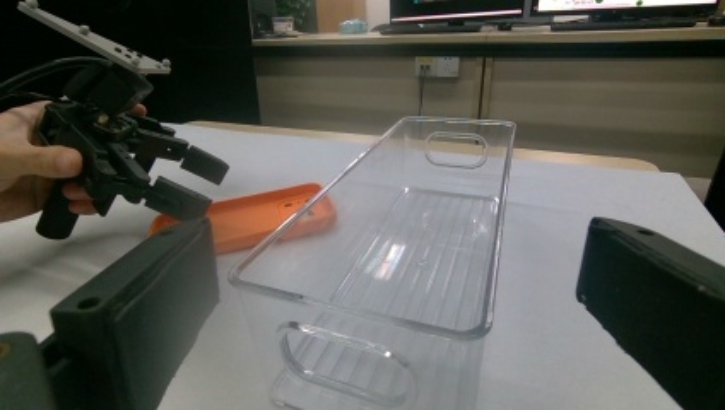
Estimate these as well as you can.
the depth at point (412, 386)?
134 millimeters.
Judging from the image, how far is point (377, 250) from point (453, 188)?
122 millimeters.
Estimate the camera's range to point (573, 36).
1001 millimeters.
